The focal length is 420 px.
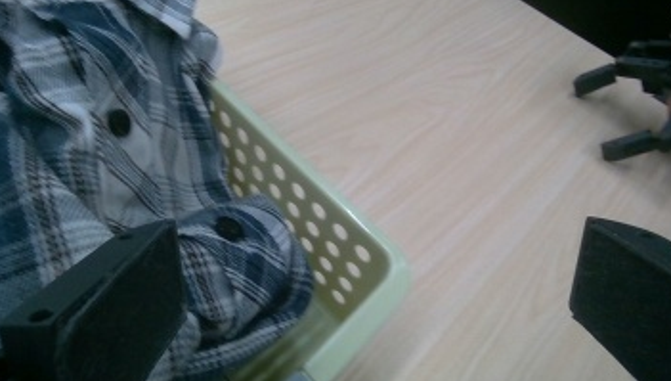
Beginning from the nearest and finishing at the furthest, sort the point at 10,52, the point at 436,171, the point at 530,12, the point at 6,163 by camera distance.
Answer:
the point at 6,163 < the point at 10,52 < the point at 436,171 < the point at 530,12

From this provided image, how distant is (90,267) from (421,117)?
1.120 feet

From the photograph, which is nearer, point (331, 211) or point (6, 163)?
point (6, 163)

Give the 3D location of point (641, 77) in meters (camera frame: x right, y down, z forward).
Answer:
(0.306, -0.113, 0.416)

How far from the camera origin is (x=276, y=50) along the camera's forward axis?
1.287 ft

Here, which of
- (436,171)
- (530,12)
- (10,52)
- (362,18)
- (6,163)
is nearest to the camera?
(6,163)

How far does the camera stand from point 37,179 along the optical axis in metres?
0.111

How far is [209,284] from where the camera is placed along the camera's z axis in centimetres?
13.3

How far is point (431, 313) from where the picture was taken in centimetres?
26.1

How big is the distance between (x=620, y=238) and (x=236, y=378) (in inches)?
7.62

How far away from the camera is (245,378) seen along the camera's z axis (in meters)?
0.213

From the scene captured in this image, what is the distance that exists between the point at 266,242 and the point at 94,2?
12.3 cm

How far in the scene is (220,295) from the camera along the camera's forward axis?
13.5cm

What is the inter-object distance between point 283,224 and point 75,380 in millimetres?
114

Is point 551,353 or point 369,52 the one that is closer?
point 551,353

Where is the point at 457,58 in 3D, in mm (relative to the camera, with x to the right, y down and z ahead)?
(132, -142, 454)

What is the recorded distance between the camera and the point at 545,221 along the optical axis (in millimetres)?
332

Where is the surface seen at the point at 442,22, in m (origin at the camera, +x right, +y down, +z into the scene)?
(0.126, -0.198, 0.495)

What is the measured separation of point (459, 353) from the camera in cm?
24.8

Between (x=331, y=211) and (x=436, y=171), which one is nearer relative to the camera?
(x=331, y=211)

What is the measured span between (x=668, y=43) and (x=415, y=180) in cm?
30.3

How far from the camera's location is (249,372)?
0.215 meters

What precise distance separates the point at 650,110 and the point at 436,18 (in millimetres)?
269
